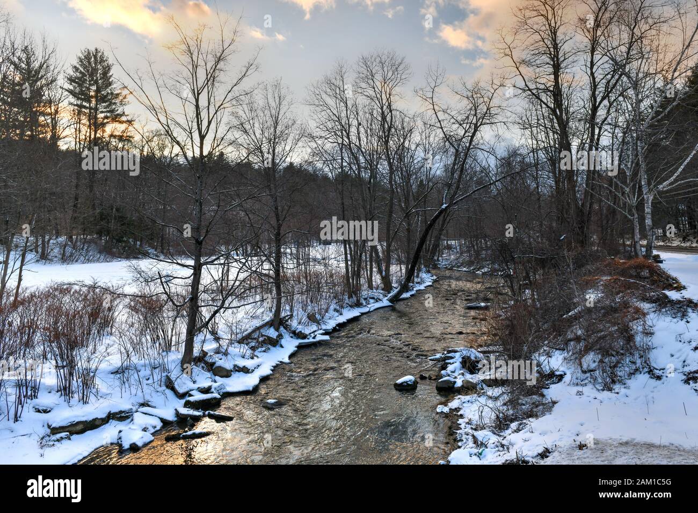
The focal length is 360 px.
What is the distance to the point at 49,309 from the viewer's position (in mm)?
8648

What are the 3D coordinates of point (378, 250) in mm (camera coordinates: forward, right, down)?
(23703, 1963, -389)

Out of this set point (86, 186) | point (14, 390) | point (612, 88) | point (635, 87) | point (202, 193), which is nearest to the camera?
point (14, 390)

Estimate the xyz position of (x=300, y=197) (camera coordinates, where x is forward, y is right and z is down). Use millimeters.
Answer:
(13992, -1890, -2276)

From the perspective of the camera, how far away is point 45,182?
12.1m

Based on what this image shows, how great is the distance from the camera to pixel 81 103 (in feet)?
95.9

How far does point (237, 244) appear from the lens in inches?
315

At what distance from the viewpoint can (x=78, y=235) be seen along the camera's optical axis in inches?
1057

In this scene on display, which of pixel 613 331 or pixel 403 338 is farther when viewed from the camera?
pixel 403 338

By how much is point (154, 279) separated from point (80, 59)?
3296cm

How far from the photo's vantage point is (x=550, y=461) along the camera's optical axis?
4.54 meters

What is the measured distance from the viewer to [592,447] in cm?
455

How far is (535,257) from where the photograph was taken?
523 inches

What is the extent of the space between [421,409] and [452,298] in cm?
1330

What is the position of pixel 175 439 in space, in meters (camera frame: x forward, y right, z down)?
(6.43, -3.10, 3.27)

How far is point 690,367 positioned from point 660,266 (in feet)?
17.5

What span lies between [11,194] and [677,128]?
1947 centimetres

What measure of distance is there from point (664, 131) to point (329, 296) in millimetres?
13578

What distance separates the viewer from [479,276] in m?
27.1

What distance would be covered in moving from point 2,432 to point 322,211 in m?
16.4

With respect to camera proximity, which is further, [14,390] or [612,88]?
[612,88]
